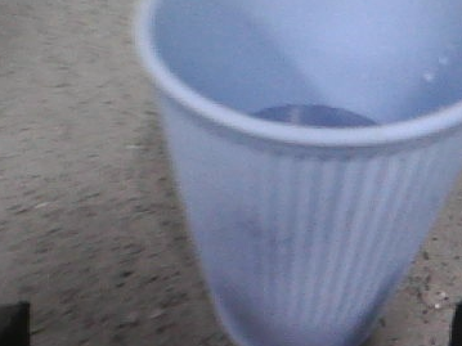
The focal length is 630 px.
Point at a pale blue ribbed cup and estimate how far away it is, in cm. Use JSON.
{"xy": [330, 68], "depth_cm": 18.6}
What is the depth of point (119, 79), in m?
0.30
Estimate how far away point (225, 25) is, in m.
0.17
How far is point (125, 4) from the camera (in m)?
0.34
